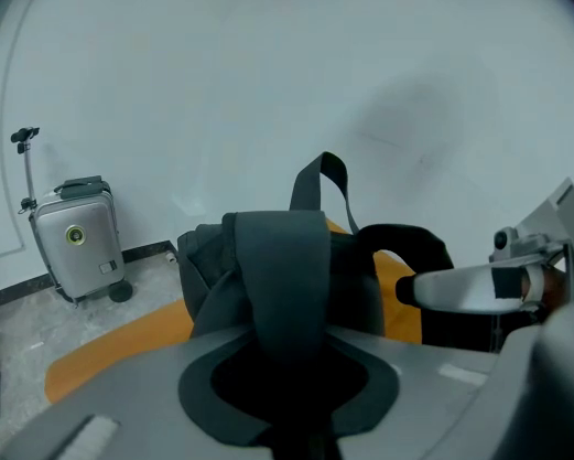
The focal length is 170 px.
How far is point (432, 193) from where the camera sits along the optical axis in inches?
13.66

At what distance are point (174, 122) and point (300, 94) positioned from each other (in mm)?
688

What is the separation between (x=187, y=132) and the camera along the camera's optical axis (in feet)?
2.64

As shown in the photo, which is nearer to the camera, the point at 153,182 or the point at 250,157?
the point at 250,157

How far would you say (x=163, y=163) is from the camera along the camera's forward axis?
79.0 cm

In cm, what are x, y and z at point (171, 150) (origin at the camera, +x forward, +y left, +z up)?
(78.7, 64.4, 45.4)

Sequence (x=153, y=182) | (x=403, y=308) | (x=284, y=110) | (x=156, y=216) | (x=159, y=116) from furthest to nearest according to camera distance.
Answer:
(x=156, y=216) > (x=153, y=182) > (x=159, y=116) > (x=284, y=110) > (x=403, y=308)

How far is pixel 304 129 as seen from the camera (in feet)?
1.68

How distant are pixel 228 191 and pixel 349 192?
559mm

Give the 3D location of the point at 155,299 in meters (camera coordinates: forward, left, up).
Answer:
(0.759, 0.753, -0.383)

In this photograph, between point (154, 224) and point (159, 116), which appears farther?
point (154, 224)

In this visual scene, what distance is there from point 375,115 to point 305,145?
230mm

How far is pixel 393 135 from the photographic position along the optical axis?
1.225 feet

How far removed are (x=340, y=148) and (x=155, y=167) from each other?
0.94 meters

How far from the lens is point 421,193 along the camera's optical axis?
363mm

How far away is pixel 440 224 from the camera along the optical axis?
0.35m

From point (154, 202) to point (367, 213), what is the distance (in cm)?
110.8

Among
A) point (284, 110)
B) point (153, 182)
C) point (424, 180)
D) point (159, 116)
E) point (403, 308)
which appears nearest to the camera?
point (403, 308)

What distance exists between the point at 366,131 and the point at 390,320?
0.48m

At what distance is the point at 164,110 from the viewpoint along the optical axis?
2.118 feet

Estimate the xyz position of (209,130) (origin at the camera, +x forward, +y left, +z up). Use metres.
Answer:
(0.782, 0.408, 0.534)

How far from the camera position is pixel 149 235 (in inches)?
35.97

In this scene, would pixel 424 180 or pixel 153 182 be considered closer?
pixel 424 180
